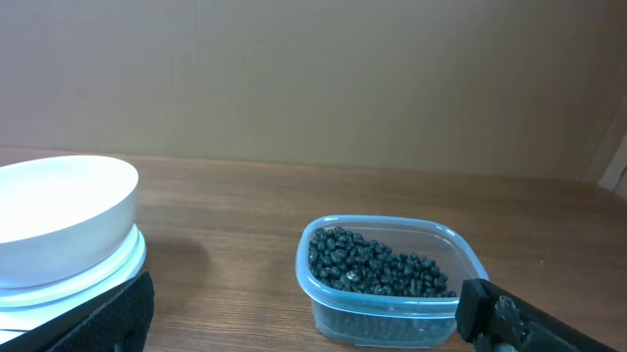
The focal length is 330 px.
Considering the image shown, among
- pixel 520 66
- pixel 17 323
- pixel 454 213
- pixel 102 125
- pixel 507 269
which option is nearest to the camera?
pixel 17 323

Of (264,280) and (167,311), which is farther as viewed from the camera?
(264,280)

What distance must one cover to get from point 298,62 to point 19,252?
0.454 metres

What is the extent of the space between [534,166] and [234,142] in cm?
59.0

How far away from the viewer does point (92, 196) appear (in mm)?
369

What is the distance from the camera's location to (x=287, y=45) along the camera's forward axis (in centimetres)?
54.8

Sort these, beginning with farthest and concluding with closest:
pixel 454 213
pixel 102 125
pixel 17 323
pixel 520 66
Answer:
pixel 102 125 → pixel 520 66 → pixel 454 213 → pixel 17 323

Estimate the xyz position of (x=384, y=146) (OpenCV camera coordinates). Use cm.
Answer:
(13.7, -5.8, 62.4)

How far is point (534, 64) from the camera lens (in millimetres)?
552

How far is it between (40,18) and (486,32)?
29.53 inches

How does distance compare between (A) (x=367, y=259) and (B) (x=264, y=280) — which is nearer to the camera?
(A) (x=367, y=259)

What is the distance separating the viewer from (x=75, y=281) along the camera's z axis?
0.282 m

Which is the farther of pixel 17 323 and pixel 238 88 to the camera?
pixel 238 88

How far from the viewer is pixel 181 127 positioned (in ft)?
2.025

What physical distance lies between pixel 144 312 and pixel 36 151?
2.432ft

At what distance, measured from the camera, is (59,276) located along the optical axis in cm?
27.0

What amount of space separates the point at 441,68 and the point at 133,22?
0.531m

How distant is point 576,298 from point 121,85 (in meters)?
0.744

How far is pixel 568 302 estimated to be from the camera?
13.73 inches

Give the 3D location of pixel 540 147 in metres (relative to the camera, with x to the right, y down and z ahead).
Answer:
(0.433, -0.055, 0.616)

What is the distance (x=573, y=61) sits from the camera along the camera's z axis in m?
0.549

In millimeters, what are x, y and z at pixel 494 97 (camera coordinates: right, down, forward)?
(324, -141, 578)

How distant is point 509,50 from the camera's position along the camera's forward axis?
544mm
